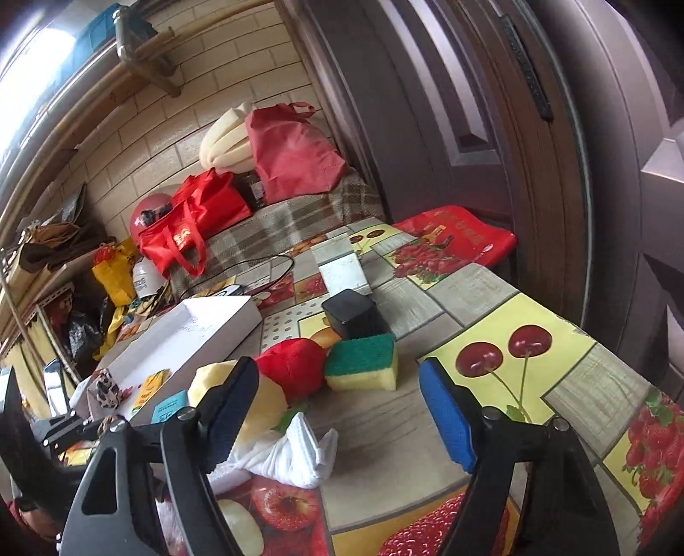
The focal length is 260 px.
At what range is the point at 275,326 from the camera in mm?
369

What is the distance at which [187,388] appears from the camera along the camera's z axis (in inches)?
10.64

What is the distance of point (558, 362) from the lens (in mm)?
138

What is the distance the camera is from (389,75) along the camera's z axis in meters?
0.60

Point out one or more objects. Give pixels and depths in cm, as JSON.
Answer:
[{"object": "black box", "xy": [352, 312], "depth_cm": 26.1}, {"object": "white cloth", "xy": [290, 453], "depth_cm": 13.9}, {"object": "fruit-print tablecloth", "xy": [491, 325], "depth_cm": 20.8}, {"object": "dark door", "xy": [448, 128], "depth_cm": 55.6}, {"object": "red soft ball", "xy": [293, 368], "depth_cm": 19.7}, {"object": "green-yellow sponge", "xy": [363, 364], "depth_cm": 20.4}]

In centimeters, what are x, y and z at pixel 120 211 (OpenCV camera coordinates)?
(-106.4, -38.4, 91.3)

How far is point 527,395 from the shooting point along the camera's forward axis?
135 mm

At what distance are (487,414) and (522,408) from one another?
0.10 metres

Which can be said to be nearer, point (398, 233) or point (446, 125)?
point (398, 233)

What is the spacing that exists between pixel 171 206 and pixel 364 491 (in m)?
1.04

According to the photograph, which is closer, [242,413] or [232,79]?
[242,413]

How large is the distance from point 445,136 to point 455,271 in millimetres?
512

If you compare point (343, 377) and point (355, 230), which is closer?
point (343, 377)

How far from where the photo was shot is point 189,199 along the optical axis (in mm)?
696

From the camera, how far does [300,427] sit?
14.3cm

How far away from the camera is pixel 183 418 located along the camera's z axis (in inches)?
2.61

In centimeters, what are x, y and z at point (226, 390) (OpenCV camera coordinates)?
(-4.1, 3.7, 8.6)

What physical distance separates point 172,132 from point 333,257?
1095mm
